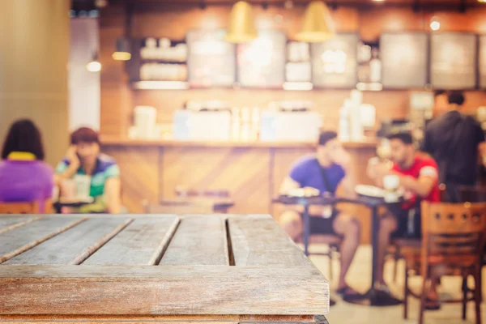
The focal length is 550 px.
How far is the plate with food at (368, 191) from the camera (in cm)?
410.9
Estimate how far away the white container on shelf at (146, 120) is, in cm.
655.1
